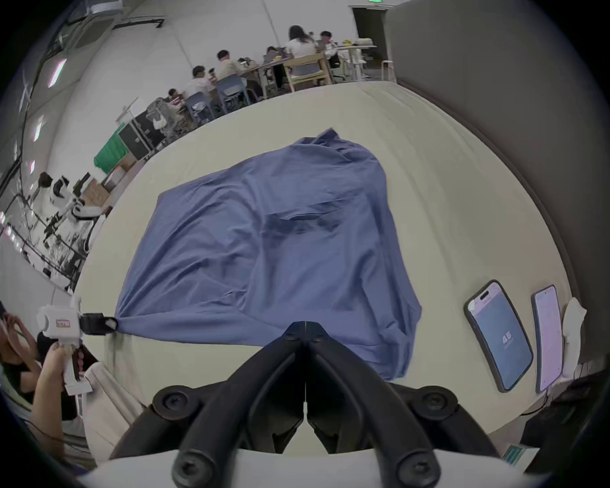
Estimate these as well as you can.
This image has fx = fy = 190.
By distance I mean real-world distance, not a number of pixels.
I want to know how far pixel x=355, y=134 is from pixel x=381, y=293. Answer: about 42.6 cm
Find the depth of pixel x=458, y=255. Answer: about 21.6 cm
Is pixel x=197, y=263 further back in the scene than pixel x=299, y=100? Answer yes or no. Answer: no
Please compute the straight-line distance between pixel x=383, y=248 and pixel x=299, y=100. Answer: about 89.6 cm
